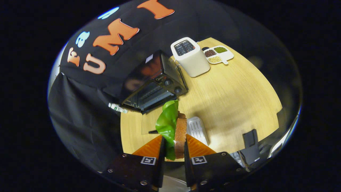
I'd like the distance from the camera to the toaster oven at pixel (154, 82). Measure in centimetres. 30.2cm
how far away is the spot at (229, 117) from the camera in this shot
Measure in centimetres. 27.9cm
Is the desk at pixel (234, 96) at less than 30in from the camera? yes
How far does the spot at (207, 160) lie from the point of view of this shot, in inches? 2.3in
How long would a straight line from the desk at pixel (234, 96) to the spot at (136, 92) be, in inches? 15.9in
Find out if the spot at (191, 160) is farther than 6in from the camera no
